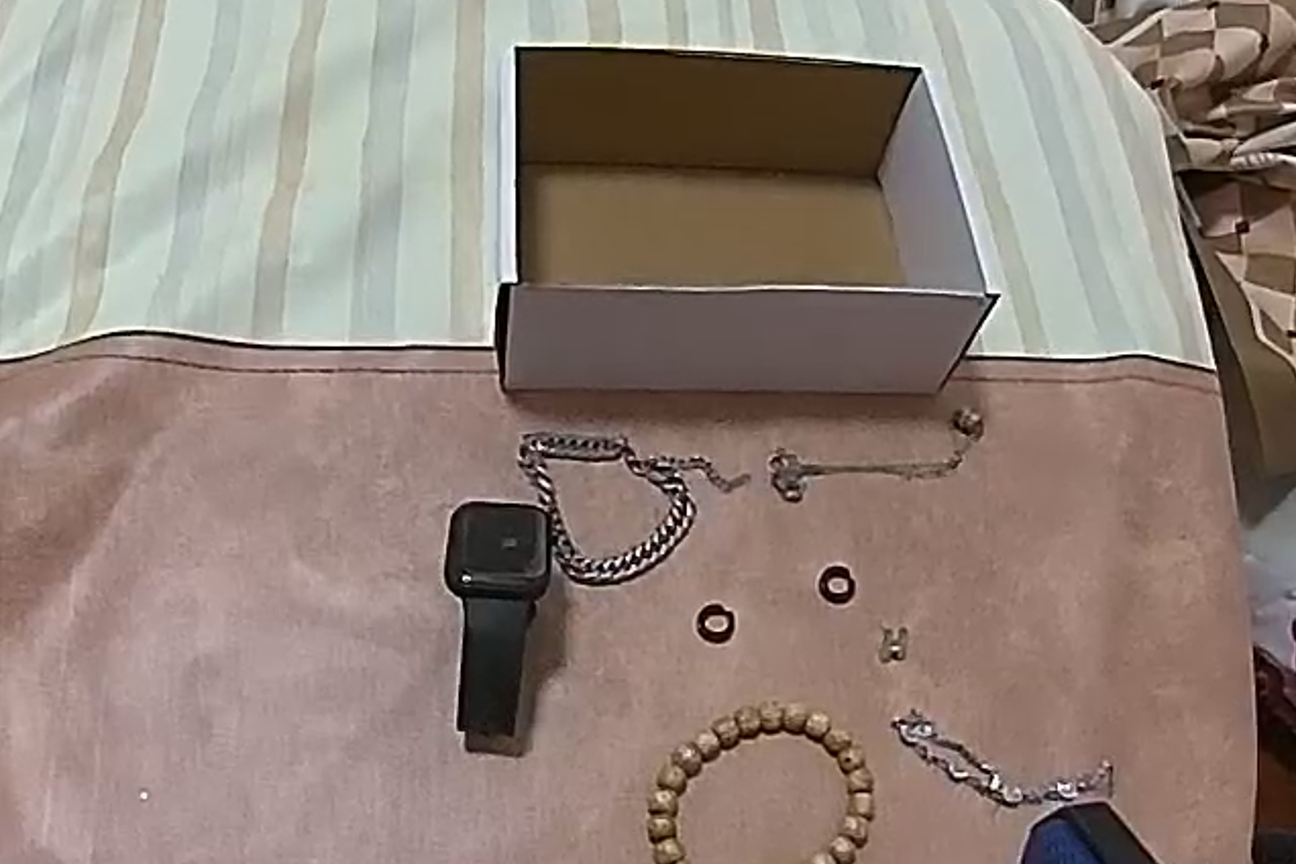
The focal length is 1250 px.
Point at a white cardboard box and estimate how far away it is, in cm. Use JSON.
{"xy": [708, 227], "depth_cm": 53.2}
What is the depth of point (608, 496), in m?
0.47
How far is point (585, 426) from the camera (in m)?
0.48
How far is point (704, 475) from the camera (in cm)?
47.6
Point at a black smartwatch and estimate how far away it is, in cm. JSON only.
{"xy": [492, 557], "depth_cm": 40.5}
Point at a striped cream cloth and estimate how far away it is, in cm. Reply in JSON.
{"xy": [221, 133], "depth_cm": 54.7}
